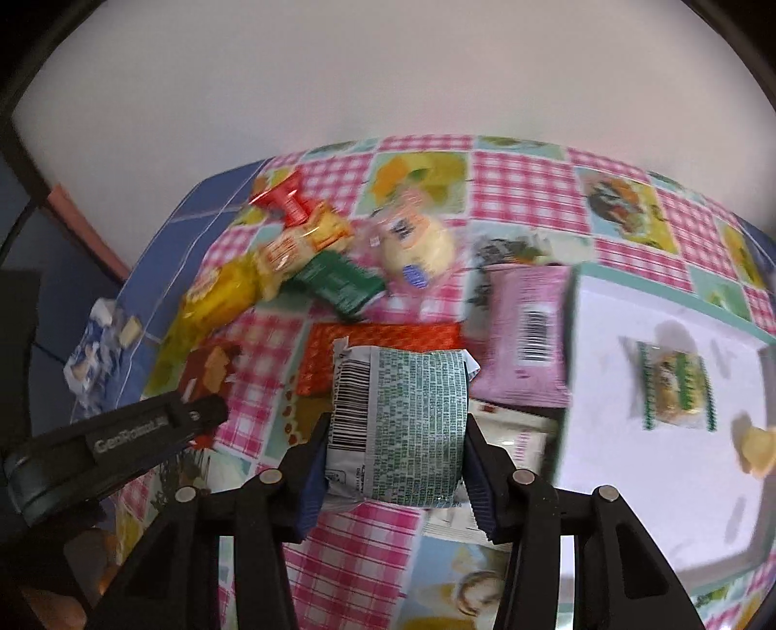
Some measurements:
Of the small green-edged snack pack at pixel column 330, row 276 and the green-patterned packet at pixel column 397, row 429, the one with the larger depth is the small green-edged snack pack.
The true width of the green-patterned packet at pixel column 397, row 429 is 5 centimeters.
